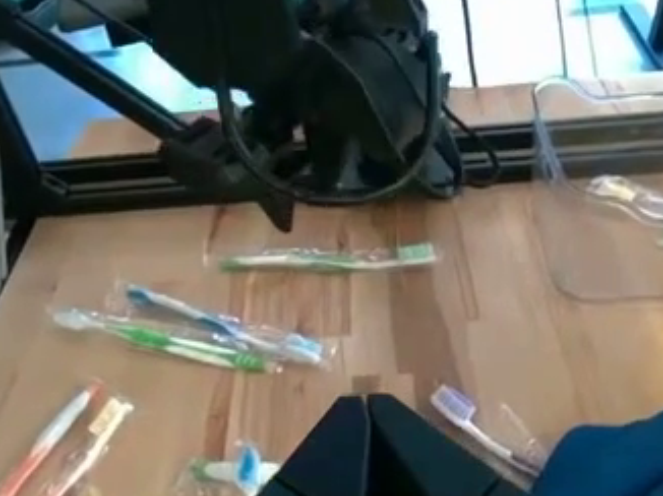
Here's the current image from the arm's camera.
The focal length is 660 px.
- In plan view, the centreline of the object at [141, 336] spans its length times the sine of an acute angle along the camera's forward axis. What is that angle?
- About 20 deg
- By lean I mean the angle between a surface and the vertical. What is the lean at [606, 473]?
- About 64 deg
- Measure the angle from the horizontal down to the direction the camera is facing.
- About 41 deg
